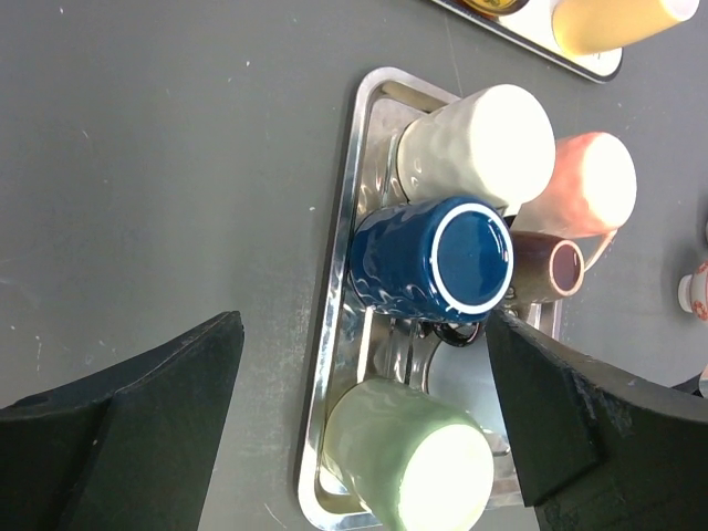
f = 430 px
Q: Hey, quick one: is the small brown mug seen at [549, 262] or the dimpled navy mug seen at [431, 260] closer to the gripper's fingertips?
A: dimpled navy mug
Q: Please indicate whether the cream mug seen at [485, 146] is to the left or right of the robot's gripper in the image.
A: right
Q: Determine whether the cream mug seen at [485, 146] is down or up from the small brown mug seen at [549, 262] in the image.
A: up
